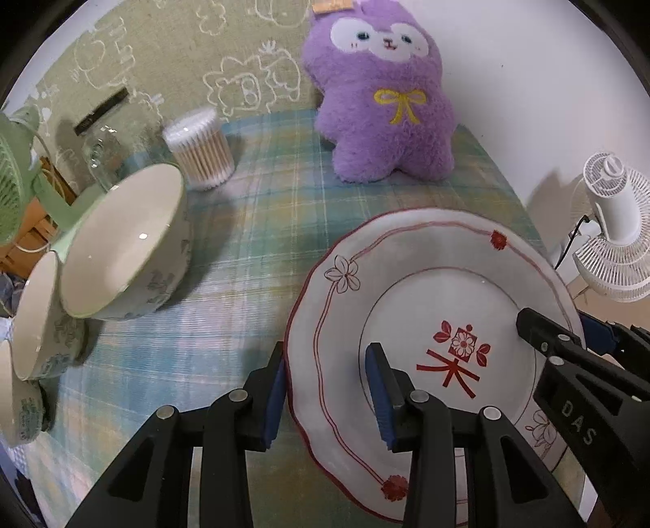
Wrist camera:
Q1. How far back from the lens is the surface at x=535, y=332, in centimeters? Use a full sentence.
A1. In this image, the depth of the surface at x=535, y=332 is roughly 10.1 centimeters.

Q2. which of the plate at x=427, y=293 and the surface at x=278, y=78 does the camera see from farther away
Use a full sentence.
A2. Of the plate at x=427, y=293 and the surface at x=278, y=78, the one farther from the camera is the surface at x=278, y=78.

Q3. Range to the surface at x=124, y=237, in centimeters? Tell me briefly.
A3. The surface at x=124, y=237 sits 15.5 centimeters from the camera.

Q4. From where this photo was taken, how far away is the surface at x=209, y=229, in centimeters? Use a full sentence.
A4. From the viewpoint of this photo, the surface at x=209, y=229 is 19.7 centimeters away.

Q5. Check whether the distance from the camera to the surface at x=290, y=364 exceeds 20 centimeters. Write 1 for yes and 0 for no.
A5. 0

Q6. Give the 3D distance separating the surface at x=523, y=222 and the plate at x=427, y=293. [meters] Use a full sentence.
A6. Going straight from the surface at x=523, y=222 to the plate at x=427, y=293 covers 0.154 meters.

